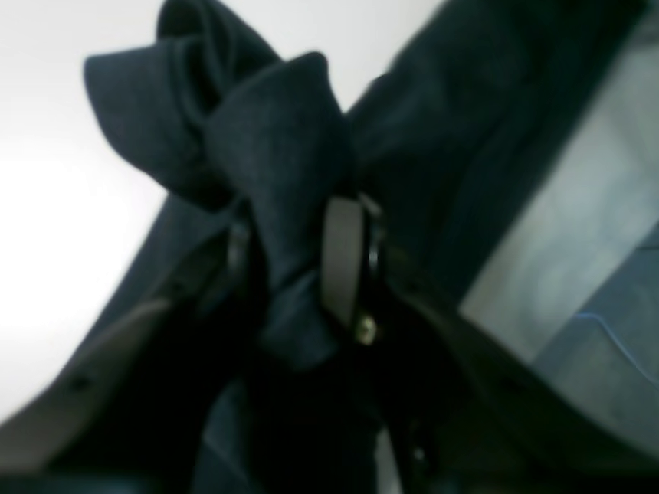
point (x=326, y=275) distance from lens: 9.7 centimetres.
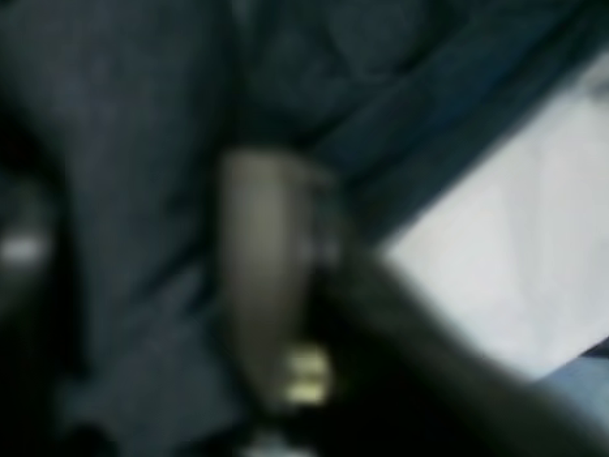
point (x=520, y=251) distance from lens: 25.6 centimetres.
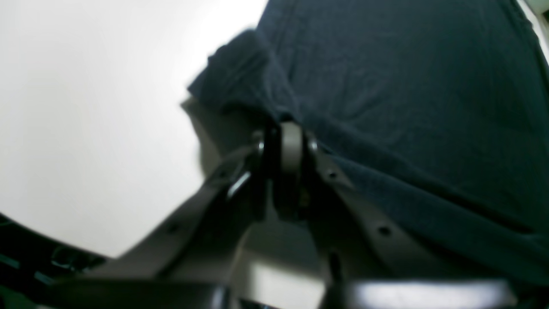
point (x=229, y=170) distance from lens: 8.6 centimetres.
